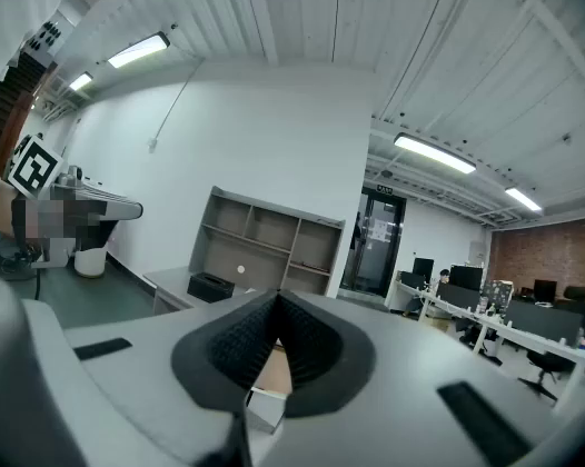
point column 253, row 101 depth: 1.17 m
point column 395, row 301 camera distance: 3.65 m
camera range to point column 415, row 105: 1.40 m
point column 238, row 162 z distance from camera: 1.15 m
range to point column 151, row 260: 1.18 m
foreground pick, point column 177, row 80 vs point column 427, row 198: point column 177, row 80
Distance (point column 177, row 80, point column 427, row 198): 5.30 m
